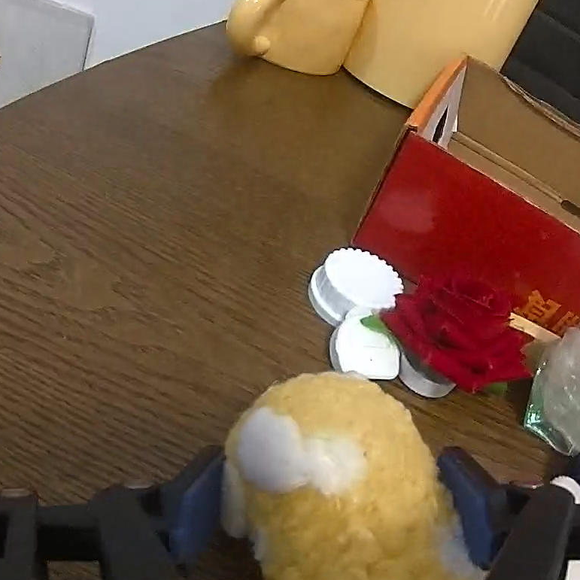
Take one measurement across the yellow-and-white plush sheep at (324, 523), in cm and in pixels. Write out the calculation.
Physical span ≈ 4.6 cm
Opposite edges: (254, 554), (438, 475)
Apparent span = √((438 − 254)² + (554 − 475)²) = 200 px
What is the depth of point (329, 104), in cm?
40.2
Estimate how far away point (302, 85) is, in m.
0.411
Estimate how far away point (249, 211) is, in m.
0.272
